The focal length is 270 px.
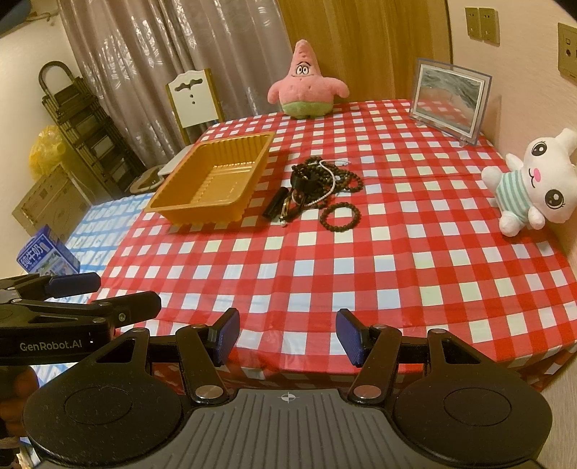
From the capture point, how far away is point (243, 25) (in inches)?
46.97

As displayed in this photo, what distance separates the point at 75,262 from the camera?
0.99m

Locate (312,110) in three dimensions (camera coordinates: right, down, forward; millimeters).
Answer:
(68, -395, 696)

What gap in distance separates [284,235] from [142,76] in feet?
6.35

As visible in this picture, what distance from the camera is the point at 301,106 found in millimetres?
685

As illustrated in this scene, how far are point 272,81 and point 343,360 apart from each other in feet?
5.61

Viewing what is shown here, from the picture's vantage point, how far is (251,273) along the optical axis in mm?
385

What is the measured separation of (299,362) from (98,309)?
0.22m

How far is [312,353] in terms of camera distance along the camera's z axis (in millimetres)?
281

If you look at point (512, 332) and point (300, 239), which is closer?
point (512, 332)

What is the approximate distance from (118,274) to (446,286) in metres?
0.55

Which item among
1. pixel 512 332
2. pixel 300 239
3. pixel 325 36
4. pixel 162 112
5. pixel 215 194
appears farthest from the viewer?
pixel 162 112

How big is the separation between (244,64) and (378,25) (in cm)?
112.7

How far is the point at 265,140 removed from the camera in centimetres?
57.9

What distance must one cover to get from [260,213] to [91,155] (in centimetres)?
207.5

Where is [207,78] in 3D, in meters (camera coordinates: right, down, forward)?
(-0.512, -1.080, 1.402)

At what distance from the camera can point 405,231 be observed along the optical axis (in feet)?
1.19

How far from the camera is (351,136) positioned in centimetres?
60.0

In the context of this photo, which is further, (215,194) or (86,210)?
(86,210)

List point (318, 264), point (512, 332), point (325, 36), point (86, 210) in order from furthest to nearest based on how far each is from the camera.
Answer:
1. point (86, 210)
2. point (325, 36)
3. point (318, 264)
4. point (512, 332)

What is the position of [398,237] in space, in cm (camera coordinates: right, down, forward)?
(15.5, -1.7, 36.1)

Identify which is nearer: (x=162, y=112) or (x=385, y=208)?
(x=385, y=208)

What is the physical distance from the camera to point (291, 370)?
0.27 meters
